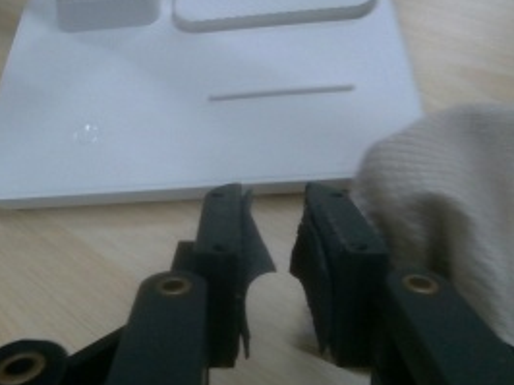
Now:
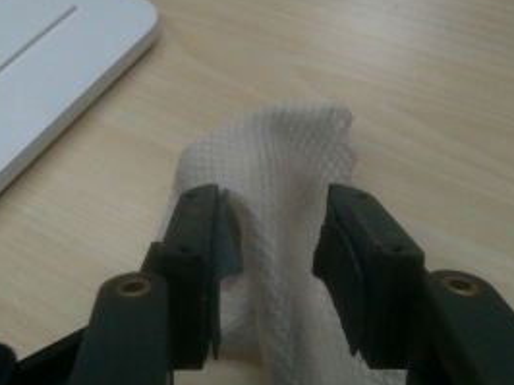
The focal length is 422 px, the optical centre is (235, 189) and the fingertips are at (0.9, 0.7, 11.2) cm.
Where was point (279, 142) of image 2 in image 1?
[475, 144]
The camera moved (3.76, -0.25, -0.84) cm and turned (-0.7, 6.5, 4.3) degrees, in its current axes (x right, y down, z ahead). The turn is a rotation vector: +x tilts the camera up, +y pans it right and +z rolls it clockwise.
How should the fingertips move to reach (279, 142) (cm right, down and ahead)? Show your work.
Match in image 1: (475, 144)
Lens distortion: small
Corrected for the turn = (475, 144) rotated by (0.7, -6.5, -4.3) degrees = (412, 126)
Disparity in x = 412 - 279 = 133 px
Pixels from centre = 412 - 235 = 177 px
Depth = (focal length · move right - pixels from centre · move ahead) / disparity = (422 · 3.76 - 177 · (-0.84)) / 133 = (1586.72 - (-148.68)) / 133 = 1735.4 / 133 = 13.0 cm
Right of the camera = (x - centre x) · depth / focal length = (279 - 235) · 13.0 / 422 = 1.4 cm
Down from the camera = (y - centre y) · depth / focal length = (142 - 189) · 13.0 / 422 = -1.4 cm
Offset = (right, down, depth) - fingertips = (1.4, -1.4, 13.0) - (0.9, 0.7, 11.2) = (0.5, -2.1, 1.8) cm
Would the fingertips close on that exact spot? no
